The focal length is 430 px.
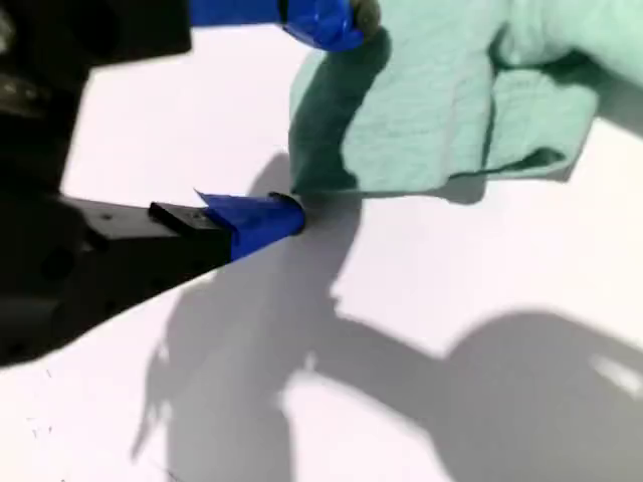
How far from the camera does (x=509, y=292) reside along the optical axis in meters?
0.086

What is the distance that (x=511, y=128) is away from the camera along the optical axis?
8.0 cm

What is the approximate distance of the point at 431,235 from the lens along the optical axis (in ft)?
0.321

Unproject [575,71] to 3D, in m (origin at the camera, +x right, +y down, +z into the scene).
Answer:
(0.039, -0.030, 0.076)

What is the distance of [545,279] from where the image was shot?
0.269 feet

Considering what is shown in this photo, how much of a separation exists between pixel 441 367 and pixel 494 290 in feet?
0.072

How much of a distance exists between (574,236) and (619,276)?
10 mm

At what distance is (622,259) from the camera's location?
0.245ft

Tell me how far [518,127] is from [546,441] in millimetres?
62

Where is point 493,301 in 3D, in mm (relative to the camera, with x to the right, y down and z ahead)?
(30, 15, 88)

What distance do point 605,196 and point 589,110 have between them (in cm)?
1.7

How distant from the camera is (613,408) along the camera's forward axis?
0.074 metres

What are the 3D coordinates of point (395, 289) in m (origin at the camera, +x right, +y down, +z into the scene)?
(0.012, 0.015, 0.102)

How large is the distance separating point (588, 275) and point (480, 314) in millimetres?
21

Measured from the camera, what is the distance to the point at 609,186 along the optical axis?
7.7cm

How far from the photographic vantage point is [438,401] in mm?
93

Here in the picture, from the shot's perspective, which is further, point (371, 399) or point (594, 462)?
point (371, 399)

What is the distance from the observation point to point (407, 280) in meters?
0.100
